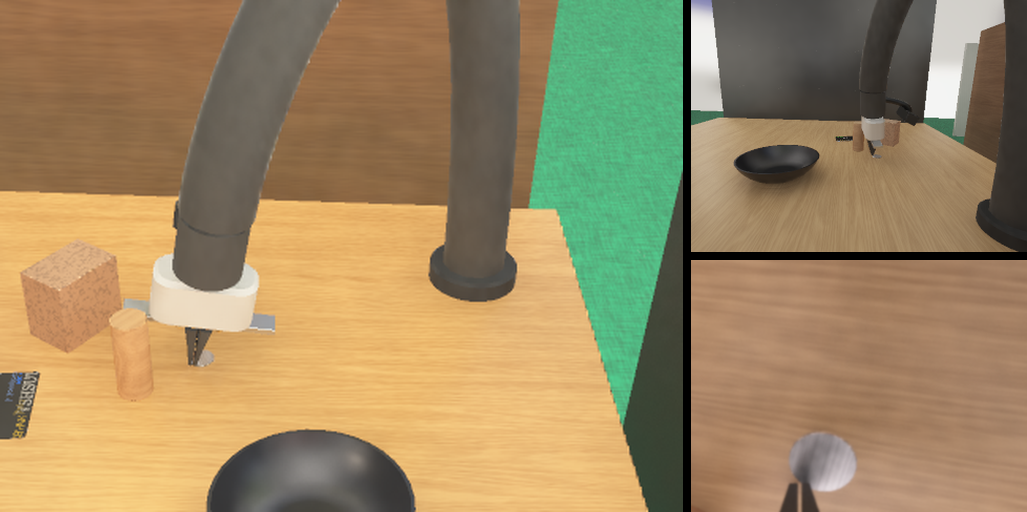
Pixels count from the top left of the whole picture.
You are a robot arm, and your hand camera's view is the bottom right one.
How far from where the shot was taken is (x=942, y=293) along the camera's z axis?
0.095 meters

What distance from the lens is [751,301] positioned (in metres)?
0.095

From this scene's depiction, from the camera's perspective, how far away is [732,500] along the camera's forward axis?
0.118m

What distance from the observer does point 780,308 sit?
0.095m

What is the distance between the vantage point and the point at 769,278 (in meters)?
0.093

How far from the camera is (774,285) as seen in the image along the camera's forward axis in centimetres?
9.3

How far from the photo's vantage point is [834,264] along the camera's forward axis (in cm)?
9.2
